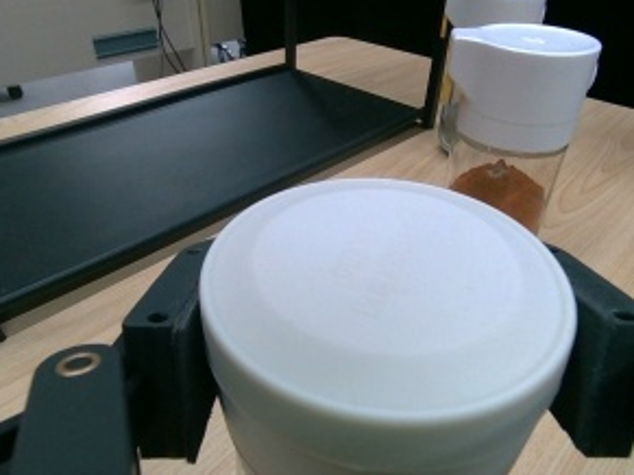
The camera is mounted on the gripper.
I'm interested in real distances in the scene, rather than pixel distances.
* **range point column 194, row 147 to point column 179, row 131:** 3 cm
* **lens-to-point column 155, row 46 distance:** 165 cm
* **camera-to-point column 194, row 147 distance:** 40 cm
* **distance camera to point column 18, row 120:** 46 cm
